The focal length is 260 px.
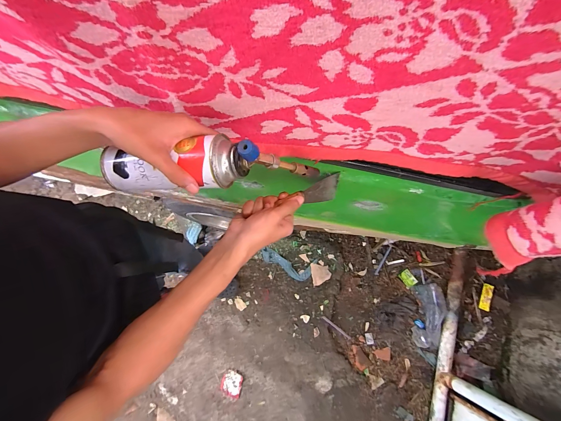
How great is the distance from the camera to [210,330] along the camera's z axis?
1.230 metres

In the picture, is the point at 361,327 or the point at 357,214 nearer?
the point at 357,214

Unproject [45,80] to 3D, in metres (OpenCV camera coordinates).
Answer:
(-0.325, -0.181, 0.359)

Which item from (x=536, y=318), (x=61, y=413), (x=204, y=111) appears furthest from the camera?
(x=536, y=318)

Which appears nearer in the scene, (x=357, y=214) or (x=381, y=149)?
(x=381, y=149)

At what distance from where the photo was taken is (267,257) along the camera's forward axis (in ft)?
4.262

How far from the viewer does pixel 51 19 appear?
0.242 meters

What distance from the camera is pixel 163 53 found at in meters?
0.275

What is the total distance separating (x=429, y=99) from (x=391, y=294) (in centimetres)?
119.7

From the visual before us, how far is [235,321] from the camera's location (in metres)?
1.241

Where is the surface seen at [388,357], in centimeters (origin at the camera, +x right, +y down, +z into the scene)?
(50.5, 68.4, 120.9)

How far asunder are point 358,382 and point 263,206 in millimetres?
1164

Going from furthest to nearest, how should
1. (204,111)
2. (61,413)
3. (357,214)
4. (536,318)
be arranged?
(536,318) → (357,214) → (204,111) → (61,413)

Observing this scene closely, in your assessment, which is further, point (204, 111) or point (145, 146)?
point (204, 111)

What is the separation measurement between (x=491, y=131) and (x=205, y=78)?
0.338 metres

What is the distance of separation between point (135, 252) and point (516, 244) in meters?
0.550

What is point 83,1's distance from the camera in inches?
9.09

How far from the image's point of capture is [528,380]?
1.041 m

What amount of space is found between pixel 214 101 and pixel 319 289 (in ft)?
3.622

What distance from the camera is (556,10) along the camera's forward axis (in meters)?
0.185

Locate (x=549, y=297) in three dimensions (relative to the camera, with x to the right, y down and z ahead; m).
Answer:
(1.094, 0.352, 1.052)

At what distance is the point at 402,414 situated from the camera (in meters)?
1.140

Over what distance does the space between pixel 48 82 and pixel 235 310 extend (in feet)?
3.652
